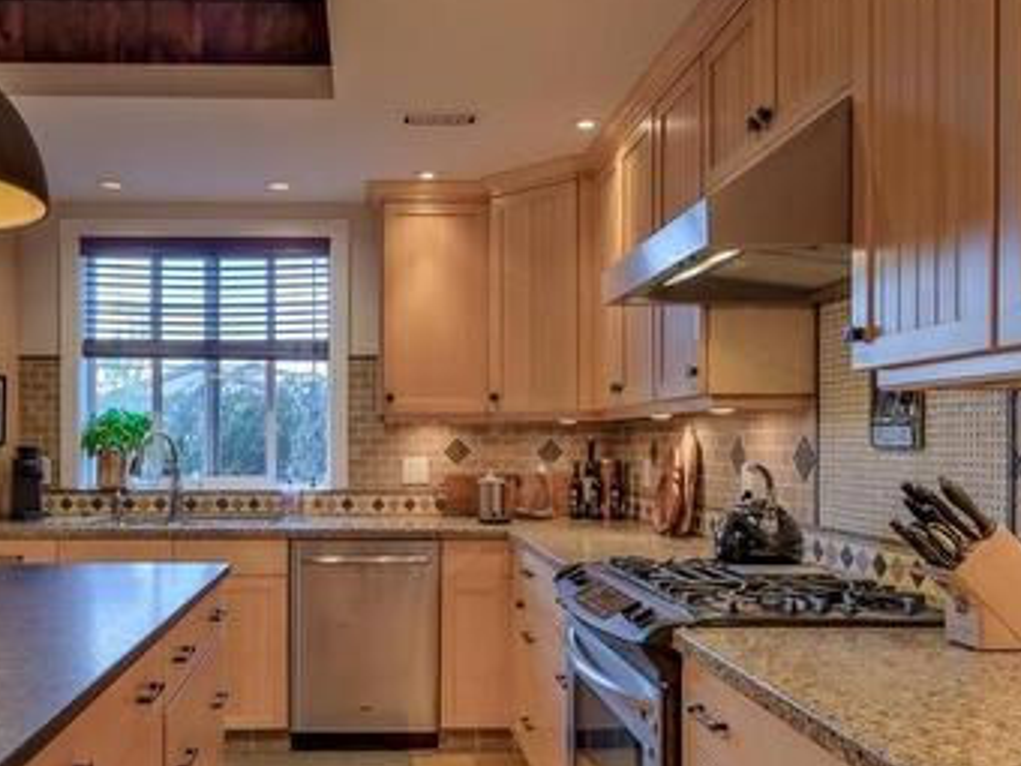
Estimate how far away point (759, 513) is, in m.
2.564
